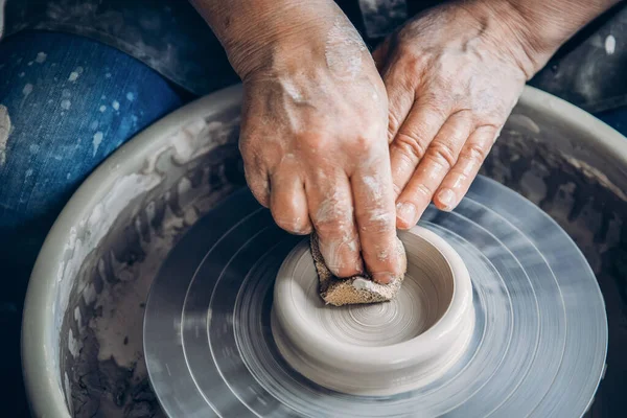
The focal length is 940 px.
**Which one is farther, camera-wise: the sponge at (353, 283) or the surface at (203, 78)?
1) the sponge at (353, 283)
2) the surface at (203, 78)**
2) the surface at (203, 78)

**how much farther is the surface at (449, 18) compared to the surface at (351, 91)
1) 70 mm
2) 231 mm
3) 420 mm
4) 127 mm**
4) 127 mm

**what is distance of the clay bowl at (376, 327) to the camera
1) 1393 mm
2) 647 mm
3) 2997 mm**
2) 647 mm

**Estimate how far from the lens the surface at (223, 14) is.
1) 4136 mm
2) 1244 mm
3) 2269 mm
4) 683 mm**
4) 683 mm

